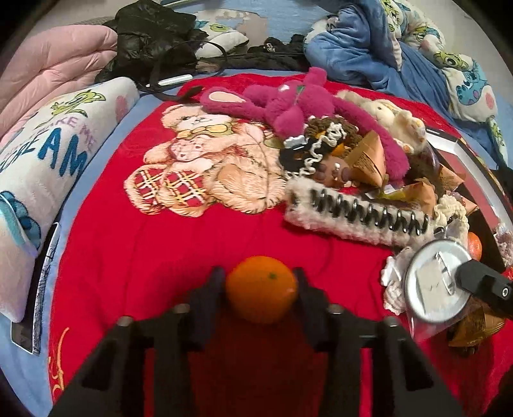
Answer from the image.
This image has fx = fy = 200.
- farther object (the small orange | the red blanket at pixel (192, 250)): red blanket
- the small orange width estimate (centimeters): 3.6
